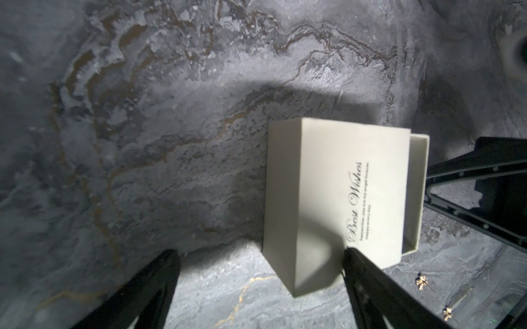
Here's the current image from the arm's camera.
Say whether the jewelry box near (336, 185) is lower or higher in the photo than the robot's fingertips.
higher

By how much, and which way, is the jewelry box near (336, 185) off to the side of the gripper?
35 mm right

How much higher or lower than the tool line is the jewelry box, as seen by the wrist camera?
39 mm up

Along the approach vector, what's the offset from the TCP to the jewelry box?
approx. 7 mm

